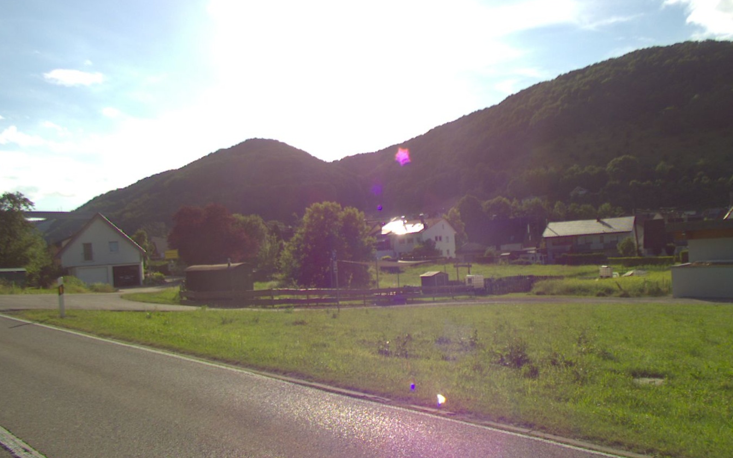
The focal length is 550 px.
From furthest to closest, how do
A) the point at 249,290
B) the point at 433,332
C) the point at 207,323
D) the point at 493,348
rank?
the point at 249,290
the point at 207,323
the point at 433,332
the point at 493,348

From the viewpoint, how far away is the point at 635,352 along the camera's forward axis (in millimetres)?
9548

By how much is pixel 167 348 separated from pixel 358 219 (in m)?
49.7

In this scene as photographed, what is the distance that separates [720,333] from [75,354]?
15623mm

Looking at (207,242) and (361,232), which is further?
(207,242)

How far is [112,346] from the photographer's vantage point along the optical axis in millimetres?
9757

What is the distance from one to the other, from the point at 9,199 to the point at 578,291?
4876 centimetres

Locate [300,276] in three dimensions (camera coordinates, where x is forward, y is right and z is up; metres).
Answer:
(57.53, -6.87, -4.94)

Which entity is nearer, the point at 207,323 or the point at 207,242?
the point at 207,323

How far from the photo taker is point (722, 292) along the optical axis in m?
31.9

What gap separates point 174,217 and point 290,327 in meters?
61.7

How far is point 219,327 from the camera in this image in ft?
55.9

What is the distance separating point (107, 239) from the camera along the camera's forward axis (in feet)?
215

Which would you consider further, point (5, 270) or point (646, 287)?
point (5, 270)

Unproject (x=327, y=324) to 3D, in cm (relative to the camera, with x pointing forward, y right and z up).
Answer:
(1706, -123, -293)

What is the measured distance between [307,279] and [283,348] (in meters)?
43.7

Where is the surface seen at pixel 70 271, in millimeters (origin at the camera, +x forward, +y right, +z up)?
(56728, -30195, -4244)

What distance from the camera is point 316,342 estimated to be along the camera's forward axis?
12.1 meters

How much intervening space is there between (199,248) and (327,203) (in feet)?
65.2

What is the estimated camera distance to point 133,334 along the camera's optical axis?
11.4 meters

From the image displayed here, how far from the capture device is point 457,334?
13.3 metres

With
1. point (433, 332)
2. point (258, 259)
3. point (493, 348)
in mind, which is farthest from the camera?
point (258, 259)

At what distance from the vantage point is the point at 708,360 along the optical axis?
9557 millimetres
